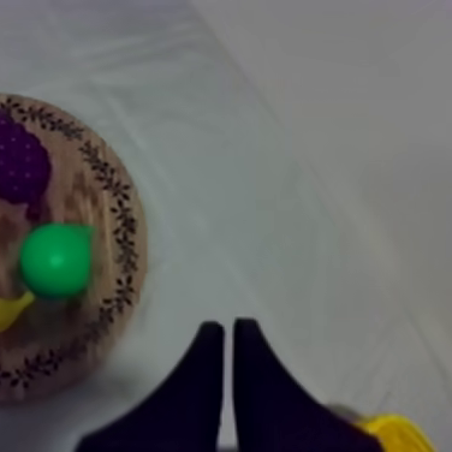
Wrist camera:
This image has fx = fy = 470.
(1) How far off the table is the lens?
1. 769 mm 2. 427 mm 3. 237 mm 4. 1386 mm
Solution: 2
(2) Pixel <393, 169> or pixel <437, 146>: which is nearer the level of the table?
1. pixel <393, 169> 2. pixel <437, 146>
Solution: 1
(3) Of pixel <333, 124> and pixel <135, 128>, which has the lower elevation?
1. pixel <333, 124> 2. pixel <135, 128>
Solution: 2
